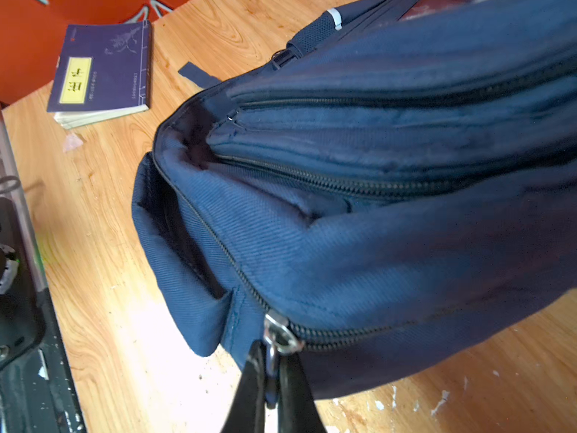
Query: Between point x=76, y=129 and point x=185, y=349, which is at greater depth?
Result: point x=76, y=129
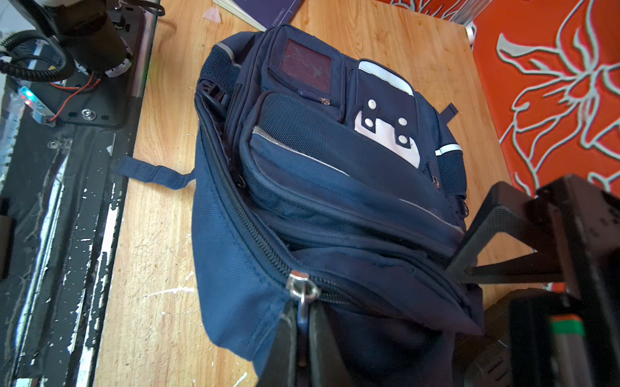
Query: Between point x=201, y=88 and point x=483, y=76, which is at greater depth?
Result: point x=483, y=76
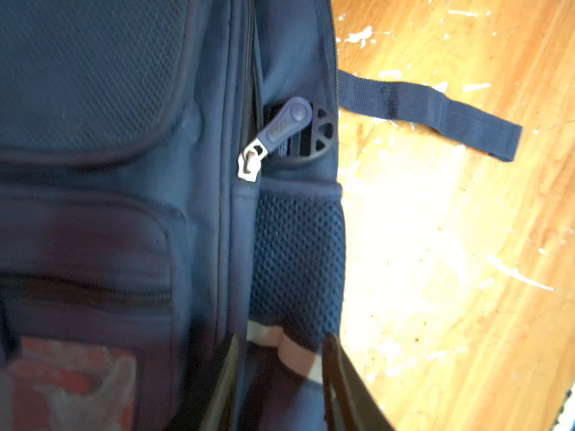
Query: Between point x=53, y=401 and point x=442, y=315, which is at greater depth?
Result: point x=442, y=315
